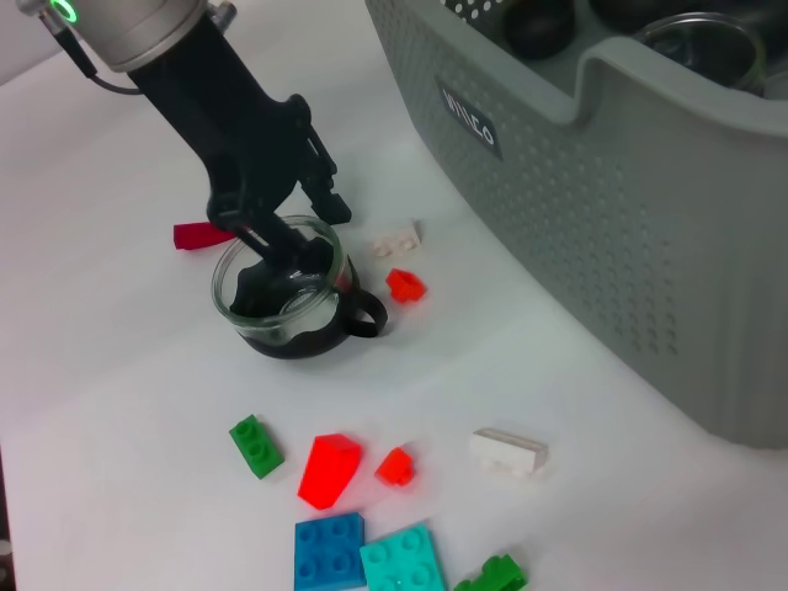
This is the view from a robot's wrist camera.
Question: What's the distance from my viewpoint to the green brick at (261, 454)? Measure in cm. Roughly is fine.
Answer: It's about 38 centimetres away.

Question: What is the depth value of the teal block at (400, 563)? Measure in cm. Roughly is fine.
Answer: Somewhere near 33 centimetres.

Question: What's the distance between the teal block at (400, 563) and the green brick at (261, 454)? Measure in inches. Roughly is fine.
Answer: approx 4 inches

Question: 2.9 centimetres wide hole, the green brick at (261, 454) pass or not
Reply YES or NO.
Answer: YES

